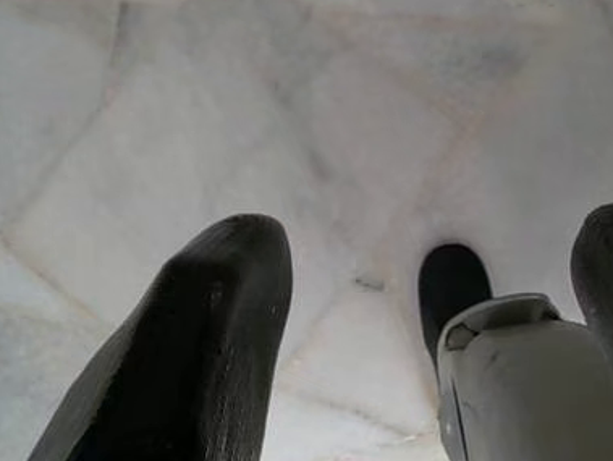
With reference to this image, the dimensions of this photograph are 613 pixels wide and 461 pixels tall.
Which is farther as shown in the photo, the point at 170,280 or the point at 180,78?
the point at 180,78

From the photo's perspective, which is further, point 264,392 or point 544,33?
point 544,33

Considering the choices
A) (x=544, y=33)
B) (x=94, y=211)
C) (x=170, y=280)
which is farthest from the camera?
(x=94, y=211)

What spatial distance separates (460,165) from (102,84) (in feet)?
1.270

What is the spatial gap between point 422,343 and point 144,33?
43.5cm

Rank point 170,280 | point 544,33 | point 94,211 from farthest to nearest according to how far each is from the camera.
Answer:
1. point 94,211
2. point 544,33
3. point 170,280

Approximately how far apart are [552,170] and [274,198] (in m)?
0.283

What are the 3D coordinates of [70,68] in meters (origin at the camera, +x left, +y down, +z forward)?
(0.250, -0.174, 0.731)

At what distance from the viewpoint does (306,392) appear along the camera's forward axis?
26.75 inches

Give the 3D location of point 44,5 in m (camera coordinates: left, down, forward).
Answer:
(0.281, -0.244, 0.738)

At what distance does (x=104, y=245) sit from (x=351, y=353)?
28.2 centimetres

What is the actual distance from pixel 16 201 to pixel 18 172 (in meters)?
0.031

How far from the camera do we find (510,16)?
25.23 inches

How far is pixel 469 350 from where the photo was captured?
313mm

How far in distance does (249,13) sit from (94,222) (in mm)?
273

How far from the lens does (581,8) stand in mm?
628

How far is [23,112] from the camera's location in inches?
29.18

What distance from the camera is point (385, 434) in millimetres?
665

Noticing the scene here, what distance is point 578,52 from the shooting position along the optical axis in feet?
2.064

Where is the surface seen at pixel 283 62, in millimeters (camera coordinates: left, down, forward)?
(22, -175, 685)

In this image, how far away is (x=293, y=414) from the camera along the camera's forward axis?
2.239 ft

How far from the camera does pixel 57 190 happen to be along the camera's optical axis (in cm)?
73.3

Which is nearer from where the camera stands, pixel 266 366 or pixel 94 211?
pixel 266 366
